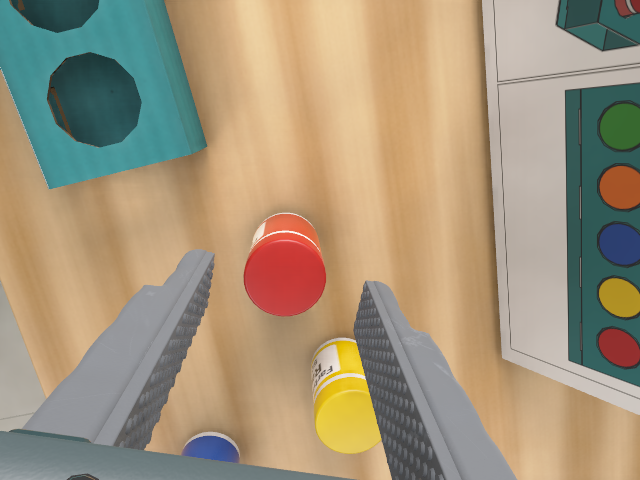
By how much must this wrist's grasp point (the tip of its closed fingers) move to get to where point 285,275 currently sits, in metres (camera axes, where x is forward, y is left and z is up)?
(0.012, 0.001, 0.006)

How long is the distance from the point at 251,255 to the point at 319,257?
0.098 feet

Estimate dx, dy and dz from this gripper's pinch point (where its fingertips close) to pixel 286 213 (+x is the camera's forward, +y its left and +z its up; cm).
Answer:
(6.0, 0.4, 3.6)

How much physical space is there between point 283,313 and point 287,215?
2.32 inches

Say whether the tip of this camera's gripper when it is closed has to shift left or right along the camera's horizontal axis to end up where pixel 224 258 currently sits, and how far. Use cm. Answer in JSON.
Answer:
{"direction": "left", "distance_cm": 3.9}

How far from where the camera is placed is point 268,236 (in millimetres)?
225

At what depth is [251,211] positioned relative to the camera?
0.269m

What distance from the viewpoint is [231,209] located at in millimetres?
268

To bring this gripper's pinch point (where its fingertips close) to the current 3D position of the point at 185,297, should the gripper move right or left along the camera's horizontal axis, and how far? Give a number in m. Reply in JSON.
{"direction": "left", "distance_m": 0.028}

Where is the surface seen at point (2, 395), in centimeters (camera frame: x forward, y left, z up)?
(122.2, 78.9, -38.7)

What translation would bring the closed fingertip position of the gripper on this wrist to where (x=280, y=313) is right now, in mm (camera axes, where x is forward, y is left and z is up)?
(17, 4, -11)

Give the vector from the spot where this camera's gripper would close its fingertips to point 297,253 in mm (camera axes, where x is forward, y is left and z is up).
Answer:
(10, -4, 16)

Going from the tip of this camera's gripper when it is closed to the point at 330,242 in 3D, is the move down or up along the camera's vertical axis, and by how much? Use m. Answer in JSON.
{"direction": "up", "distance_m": 0.021}

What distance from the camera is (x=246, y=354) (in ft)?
0.960

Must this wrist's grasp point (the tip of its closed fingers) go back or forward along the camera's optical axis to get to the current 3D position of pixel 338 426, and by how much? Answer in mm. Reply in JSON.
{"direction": "forward", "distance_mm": 36}

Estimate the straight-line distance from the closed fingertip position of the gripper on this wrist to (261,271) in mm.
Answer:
18

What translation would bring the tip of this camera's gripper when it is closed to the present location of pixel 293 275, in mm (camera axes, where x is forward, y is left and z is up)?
(13, -2, 6)

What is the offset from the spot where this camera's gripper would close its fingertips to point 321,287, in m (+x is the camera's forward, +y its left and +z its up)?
(0.015, -0.015, 0.001)

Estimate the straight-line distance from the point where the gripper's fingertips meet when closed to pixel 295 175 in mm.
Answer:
82
